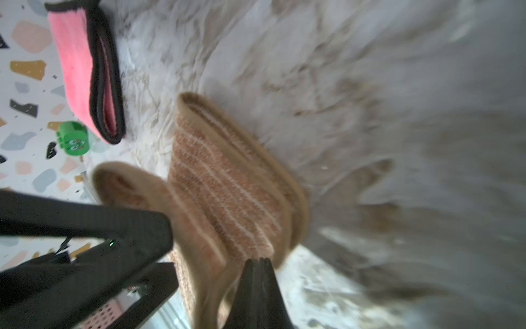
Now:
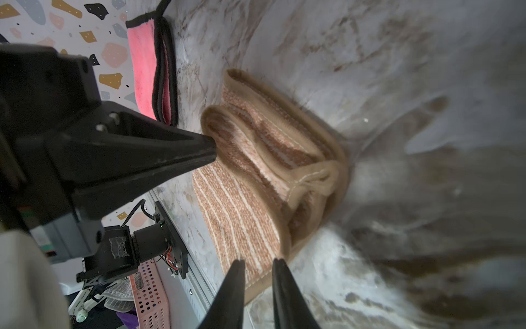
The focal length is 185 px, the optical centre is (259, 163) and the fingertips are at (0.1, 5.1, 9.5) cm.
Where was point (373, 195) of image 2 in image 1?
[330, 236]
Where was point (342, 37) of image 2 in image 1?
[301, 83]
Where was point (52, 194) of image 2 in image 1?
out of view
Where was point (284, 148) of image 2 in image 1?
[246, 186]
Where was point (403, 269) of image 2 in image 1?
[355, 301]
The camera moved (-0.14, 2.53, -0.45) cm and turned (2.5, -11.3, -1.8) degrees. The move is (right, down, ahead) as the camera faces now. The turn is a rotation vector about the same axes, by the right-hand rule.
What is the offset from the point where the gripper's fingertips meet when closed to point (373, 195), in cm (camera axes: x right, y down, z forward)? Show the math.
In image 1: (330, 236)
Lens distortion: small
With the camera's turn undone = (330, 236) rotated by (-2.5, 11.3, 1.8) degrees = (375, 257)
Shift in y = 257 - 195 = 62 px
Pixels from centre = 257 - 163 = 94 px
Depth = (focal length × move down - pixels from centre × move ahead) / shift = (185 × 2.53 - 94 × (-0.45)) / 62 = (468.05 - (-42.3)) / 62 = 510.35 / 62 = 8.2 cm
Right of the camera = (x - centre x) × depth / focal length = (373 - 259) × 8.2 / 185 = 5.1 cm
Down from the camera = (y - centre y) × depth / focal length = (195 - 163) × 8.2 / 185 = 1.4 cm
Offset = (right, down, depth) - fingertips = (5.1, 1.4, 8.2) - (0.1, 5.1, 9.5) = (5.0, -3.7, -1.3) cm
Between the fingers? no
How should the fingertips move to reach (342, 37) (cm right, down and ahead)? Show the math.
In image 1: (301, 83)
Lens distortion: small
With the camera's turn undone = (301, 83) rotated by (-2.5, 11.3, 1.8) degrees = (343, 89)
Shift in y = 89 - 37 = 52 px
Pixels from centre = 89 - 163 = -74 px
Depth = (focal length × move down - pixels from centre × move ahead) / shift = (185 × 2.53 - (-74) × (-0.45)) / 52 = (468.05 - 33.3) / 52 = 434.75 / 52 = 8.4 cm
Right of the camera ≈ 3.8 cm
Down from the camera ≈ -5.4 cm
Offset = (right, down, depth) - fingertips = (3.8, -5.4, 8.4) - (0.1, 5.1, 9.5) = (3.7, -10.5, -1.1) cm
Between the fingers? no
